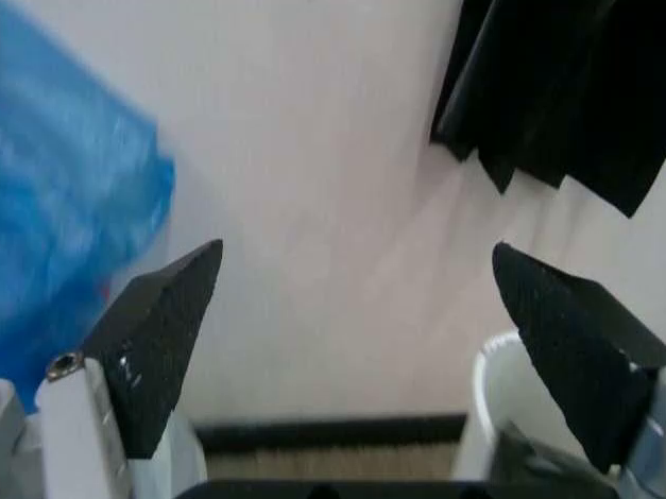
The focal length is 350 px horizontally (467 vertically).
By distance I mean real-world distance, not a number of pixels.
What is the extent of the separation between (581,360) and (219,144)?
1.173ft

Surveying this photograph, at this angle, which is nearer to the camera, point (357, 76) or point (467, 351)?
point (357, 76)

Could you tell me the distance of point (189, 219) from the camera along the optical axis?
1.308 ft

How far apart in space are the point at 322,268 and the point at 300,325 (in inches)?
2.97

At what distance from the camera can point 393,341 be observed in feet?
1.744

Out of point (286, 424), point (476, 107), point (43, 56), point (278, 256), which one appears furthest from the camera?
point (286, 424)

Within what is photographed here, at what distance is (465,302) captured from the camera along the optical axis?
1.736ft

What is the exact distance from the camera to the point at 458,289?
51.6 cm

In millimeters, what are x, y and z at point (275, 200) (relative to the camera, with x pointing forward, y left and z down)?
(409, 68, -44)

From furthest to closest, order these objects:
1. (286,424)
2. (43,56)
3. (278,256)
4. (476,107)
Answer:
(286,424) > (278,256) > (476,107) > (43,56)

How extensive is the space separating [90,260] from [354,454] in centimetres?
46.4

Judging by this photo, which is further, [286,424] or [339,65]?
[286,424]

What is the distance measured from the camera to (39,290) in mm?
233

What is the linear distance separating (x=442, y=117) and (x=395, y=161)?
0.066m

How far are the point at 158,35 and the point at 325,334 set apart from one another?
1.118 ft

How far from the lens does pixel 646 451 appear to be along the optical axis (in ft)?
0.238

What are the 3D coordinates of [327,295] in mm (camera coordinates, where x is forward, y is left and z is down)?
(476, 7, 48)

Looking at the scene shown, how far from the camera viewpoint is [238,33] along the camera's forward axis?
334mm

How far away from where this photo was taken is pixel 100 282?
1.139ft

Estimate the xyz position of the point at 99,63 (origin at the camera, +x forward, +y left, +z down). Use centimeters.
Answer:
(32.2, 22.2, -13.3)

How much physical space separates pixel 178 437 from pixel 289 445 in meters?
0.211

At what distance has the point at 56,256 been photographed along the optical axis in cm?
24.3

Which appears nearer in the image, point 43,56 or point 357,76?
point 43,56
